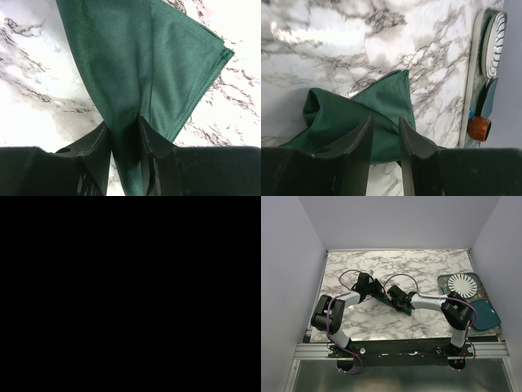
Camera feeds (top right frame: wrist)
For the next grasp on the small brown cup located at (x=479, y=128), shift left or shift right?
Right.

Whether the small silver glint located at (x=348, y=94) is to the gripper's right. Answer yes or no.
No.

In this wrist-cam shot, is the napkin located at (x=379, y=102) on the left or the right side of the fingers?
Left.

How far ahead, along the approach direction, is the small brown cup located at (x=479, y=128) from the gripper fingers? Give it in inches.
6.5 in.

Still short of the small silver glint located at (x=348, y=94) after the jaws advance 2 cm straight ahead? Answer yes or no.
Yes.

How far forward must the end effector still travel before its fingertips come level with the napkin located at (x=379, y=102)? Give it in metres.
0.047 m.

